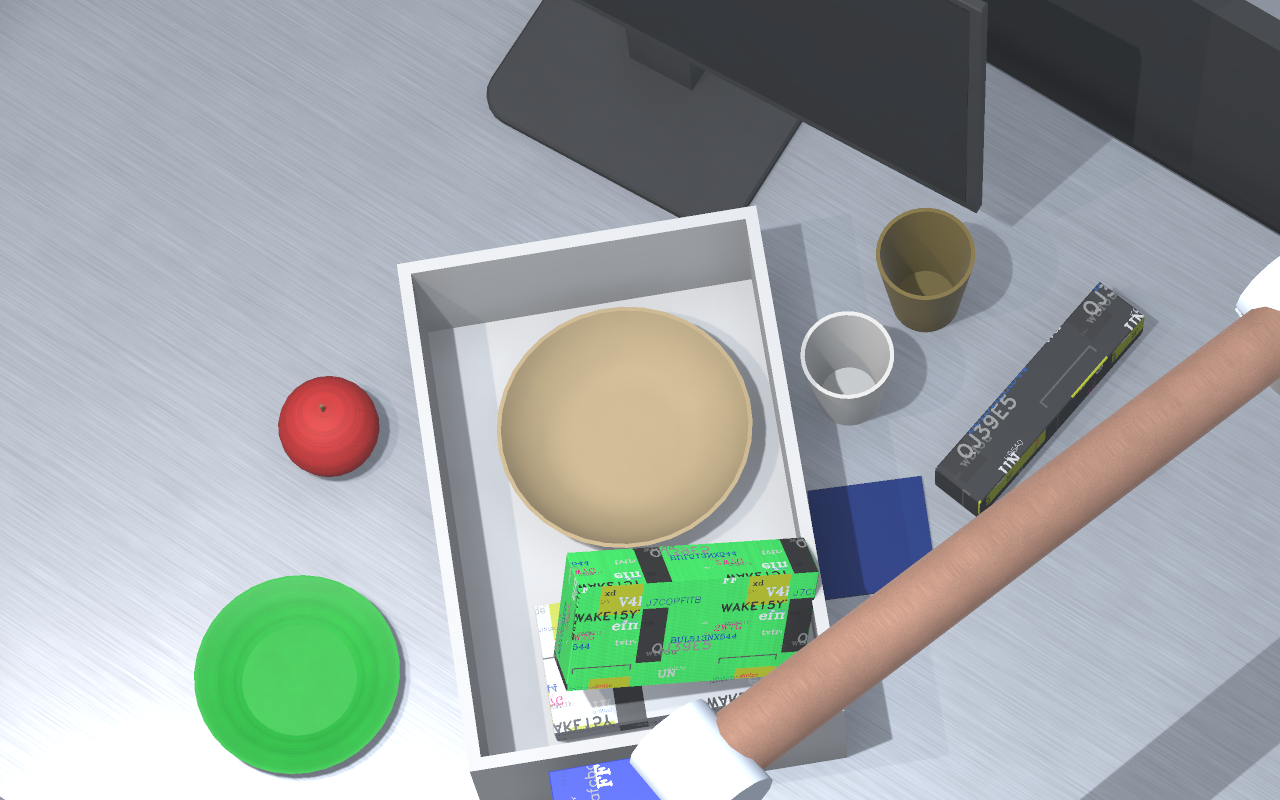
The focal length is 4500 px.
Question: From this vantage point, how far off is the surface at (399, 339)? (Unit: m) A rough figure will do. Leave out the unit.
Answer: 3.3

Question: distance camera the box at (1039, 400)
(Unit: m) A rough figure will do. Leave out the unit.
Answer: 3.2

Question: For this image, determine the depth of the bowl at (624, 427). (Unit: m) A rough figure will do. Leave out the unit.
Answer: 3.3

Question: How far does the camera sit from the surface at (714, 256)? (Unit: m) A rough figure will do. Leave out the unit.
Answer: 3.3

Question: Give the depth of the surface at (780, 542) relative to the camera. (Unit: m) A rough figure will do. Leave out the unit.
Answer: 3.1

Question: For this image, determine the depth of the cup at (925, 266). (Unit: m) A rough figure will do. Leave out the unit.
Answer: 3.3

